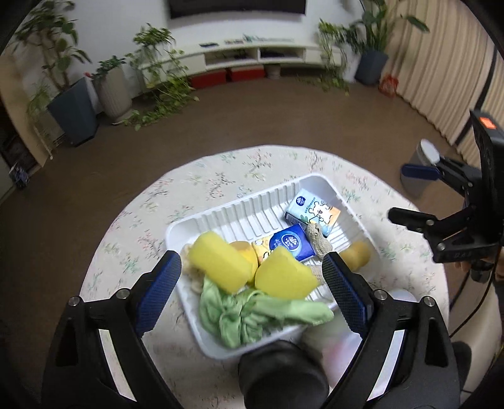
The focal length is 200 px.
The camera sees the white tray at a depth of 11.0 inches.
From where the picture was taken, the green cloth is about 6.7 inches away.
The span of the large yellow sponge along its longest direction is 2.5 inches.
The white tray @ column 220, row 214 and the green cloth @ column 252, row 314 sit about 6.0 inches from each other.
